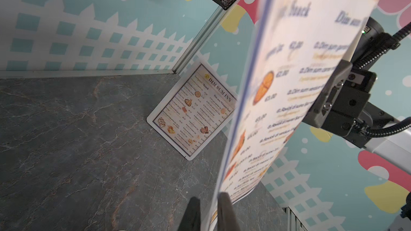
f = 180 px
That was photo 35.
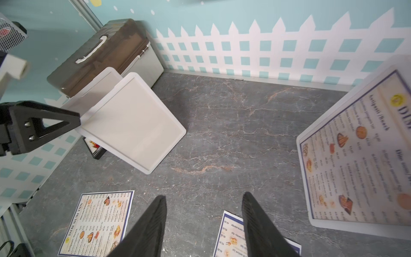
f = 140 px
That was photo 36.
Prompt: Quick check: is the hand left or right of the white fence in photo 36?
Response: Left

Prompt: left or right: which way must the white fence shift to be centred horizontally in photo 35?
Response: Right

